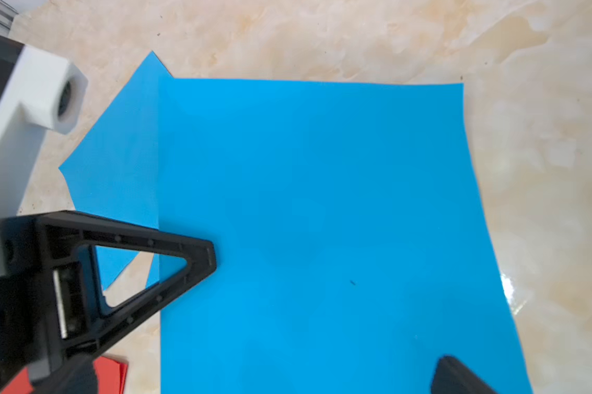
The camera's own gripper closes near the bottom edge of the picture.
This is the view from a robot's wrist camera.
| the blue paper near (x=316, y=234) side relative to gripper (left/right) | right |
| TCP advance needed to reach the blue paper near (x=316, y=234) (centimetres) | 9 |
